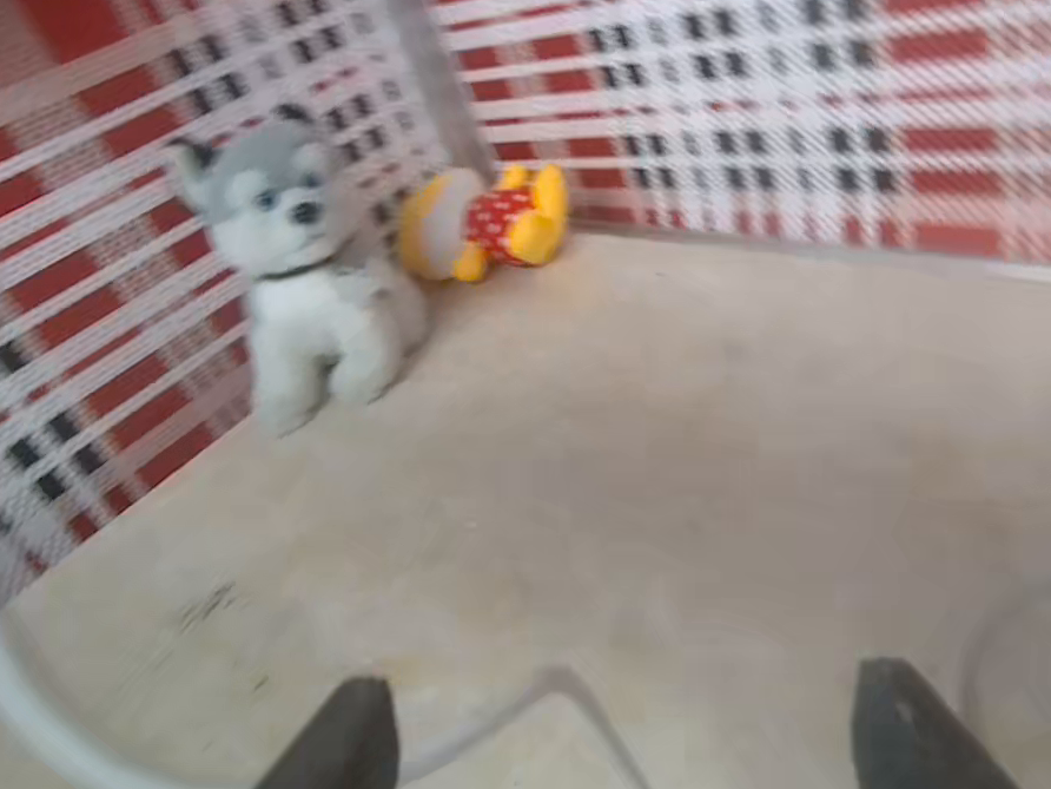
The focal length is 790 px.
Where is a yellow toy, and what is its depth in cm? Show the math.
Pixel: (470, 227)
Edges: (399, 231), (566, 218)
Size in the image = sqrt((566 - 399)**2 + (231 - 218)**2) = 168 px
Actual size ~ 16.9 cm
Depth = focal length * actual size / size in the image = 790 * 16.9 / 168 = 79.5 cm
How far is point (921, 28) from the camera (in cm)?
55.5
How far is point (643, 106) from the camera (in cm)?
75.0
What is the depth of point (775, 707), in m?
0.346
